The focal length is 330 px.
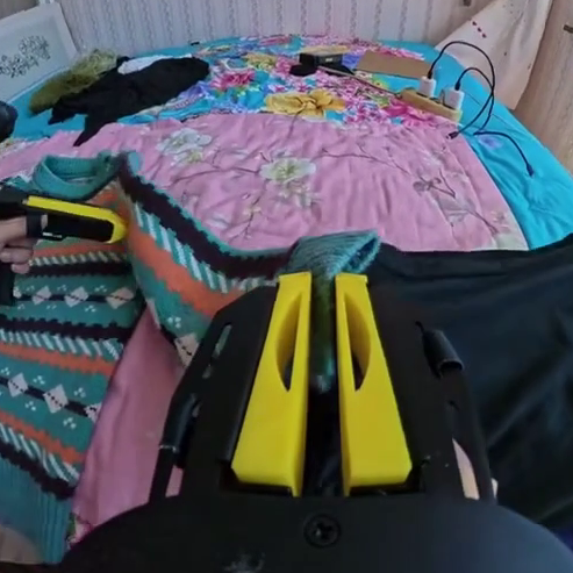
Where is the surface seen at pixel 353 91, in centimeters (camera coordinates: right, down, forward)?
(19.4, -59.3, 87.5)

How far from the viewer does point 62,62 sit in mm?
1448

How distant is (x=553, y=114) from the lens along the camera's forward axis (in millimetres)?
1094

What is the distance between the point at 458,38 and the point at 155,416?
1855 mm

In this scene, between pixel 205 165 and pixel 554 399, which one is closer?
pixel 554 399

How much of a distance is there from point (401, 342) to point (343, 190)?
1.627ft

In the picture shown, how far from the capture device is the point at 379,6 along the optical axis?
126.2cm

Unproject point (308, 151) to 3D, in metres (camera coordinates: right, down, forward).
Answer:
(0.040, -0.269, 0.620)

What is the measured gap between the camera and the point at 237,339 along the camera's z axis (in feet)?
0.30

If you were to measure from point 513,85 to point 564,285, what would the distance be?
1.73m

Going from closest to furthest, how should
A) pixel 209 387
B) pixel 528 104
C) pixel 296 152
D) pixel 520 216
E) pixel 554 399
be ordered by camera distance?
pixel 209 387
pixel 554 399
pixel 520 216
pixel 296 152
pixel 528 104

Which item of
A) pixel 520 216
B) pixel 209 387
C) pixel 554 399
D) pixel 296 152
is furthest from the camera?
pixel 296 152

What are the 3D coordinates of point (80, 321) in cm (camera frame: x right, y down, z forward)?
(-25.8, 4.4, 36.9)

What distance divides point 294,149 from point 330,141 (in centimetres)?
8.5

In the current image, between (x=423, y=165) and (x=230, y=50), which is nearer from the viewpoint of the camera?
(x=423, y=165)

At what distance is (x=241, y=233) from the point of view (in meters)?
0.49

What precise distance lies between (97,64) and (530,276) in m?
1.70

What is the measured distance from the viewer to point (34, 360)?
13.24 inches

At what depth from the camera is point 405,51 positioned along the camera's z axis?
1.22 meters

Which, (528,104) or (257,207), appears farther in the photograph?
(528,104)

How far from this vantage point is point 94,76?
1.12 m

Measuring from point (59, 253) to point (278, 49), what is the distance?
1307 millimetres

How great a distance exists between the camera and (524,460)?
15.1 centimetres
